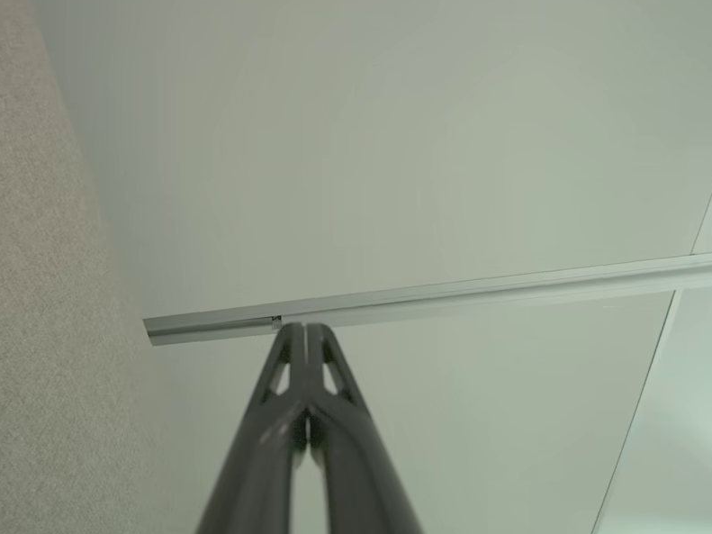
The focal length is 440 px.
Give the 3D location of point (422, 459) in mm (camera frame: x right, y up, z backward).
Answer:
(152, -433, -974)

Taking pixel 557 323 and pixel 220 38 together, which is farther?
pixel 557 323

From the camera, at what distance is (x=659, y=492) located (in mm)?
1103

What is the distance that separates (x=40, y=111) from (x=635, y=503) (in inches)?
56.33

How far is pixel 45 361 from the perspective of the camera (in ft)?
0.793

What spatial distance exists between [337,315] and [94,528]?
0.559 meters

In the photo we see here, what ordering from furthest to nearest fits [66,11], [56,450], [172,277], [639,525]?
[639,525]
[172,277]
[66,11]
[56,450]

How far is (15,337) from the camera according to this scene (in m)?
0.220

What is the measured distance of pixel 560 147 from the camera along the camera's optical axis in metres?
0.694

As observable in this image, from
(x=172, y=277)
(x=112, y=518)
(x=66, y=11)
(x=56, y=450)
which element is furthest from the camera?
(x=172, y=277)

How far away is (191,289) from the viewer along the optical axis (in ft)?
2.415

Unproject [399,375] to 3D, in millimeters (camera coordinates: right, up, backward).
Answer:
(87, -215, -869)

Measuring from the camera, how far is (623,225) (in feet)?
2.500

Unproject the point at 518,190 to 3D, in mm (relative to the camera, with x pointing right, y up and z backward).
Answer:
(252, 117, -719)

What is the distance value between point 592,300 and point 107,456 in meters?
0.819

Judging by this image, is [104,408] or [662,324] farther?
[662,324]

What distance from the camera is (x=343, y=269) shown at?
29.77 inches

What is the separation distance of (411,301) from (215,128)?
1.410 feet

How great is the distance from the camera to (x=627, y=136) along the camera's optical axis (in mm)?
694

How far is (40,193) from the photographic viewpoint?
0.910ft

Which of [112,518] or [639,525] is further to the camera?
[639,525]

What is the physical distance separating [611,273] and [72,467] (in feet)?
2.745

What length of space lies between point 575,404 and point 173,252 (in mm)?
856
